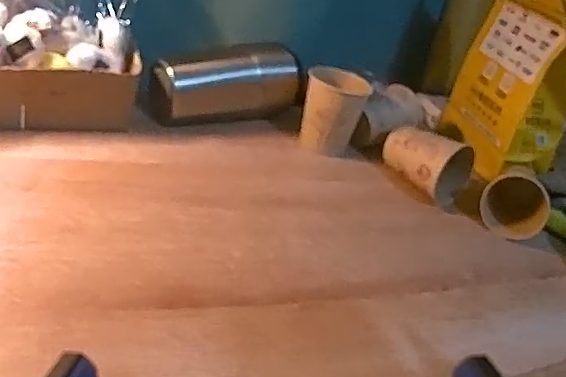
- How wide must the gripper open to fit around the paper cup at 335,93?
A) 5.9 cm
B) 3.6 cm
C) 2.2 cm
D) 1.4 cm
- A)
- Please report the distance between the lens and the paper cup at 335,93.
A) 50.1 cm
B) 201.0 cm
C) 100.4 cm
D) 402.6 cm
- A)
